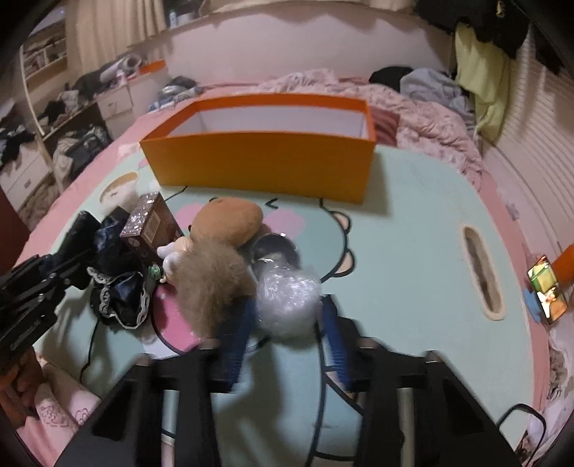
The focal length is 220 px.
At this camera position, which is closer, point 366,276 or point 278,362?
point 278,362

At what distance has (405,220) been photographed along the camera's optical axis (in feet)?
0.600

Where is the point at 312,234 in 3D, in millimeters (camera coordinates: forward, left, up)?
(178, -21, 8)

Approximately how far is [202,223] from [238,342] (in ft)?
0.326

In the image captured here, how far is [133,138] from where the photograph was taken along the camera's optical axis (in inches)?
30.57

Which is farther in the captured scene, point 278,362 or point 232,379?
point 278,362

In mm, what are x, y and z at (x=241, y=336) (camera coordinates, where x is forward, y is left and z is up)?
(85, 19, -38)

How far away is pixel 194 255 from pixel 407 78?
47.75 inches

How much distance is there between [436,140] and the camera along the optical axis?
589mm

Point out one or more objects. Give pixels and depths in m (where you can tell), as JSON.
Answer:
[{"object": "dark round tin", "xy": [274, 248], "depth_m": 0.146}, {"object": "brown plush toy", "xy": [226, 219], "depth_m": 0.154}, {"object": "patterned brown box", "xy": [151, 226], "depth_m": 0.125}, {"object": "open orange box", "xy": [262, 169], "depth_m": 0.188}, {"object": "lit phone", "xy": [547, 291]}, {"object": "slot handle", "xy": [483, 273]}]

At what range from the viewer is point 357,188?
0.597 feet

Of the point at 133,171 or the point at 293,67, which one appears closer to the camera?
the point at 133,171

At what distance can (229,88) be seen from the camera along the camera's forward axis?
3.577 ft

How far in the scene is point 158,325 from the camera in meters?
0.132

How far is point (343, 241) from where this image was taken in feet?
0.562

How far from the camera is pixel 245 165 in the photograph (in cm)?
18.7

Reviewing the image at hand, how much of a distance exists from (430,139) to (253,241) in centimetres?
77.2

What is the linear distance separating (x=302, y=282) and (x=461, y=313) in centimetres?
12.9
